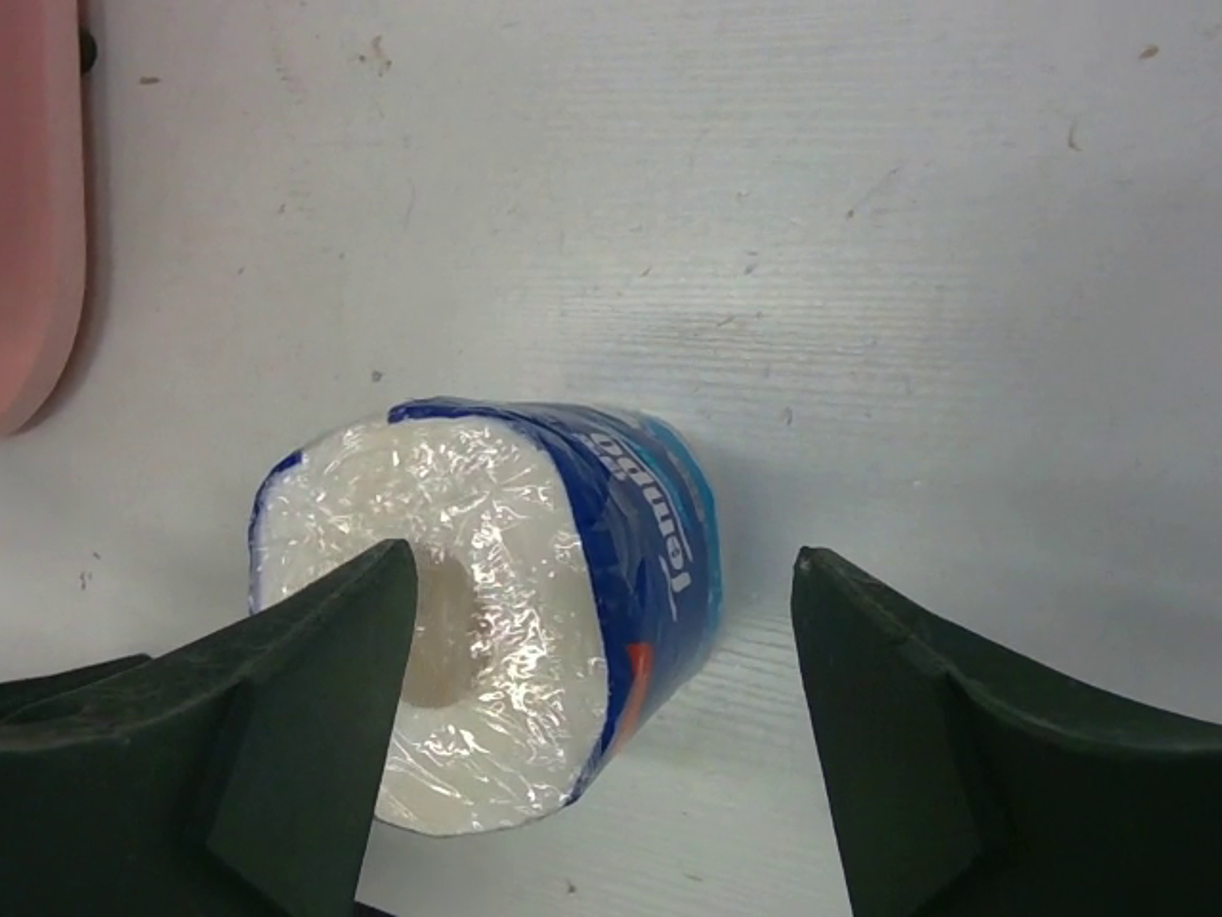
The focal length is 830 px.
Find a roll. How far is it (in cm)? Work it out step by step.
Pixel: (543, 497)
Edge pixels: (398, 408), (608, 758)
Size in the image = sqrt((608 - 398)^2 + (758 - 408)^2) = 408 px
Physical size ≈ 9.4 cm
Depth = focal length * physical size / size in the image = 830 * 9.4 / 408 = 19.1 cm
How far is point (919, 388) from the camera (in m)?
0.260
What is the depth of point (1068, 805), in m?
0.060
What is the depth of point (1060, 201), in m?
0.243
